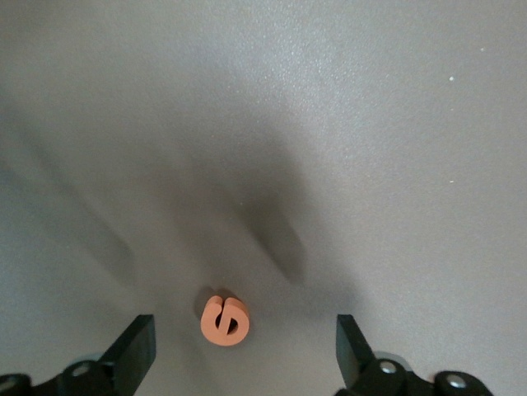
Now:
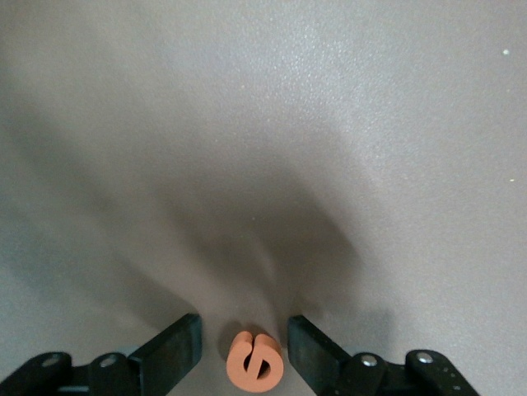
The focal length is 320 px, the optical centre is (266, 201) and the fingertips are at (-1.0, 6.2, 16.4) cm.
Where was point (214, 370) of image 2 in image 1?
[190, 328]
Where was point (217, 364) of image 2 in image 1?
[193, 323]
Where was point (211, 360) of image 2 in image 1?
[187, 320]
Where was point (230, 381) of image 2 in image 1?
[203, 337]
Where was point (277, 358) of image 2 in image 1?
[243, 316]
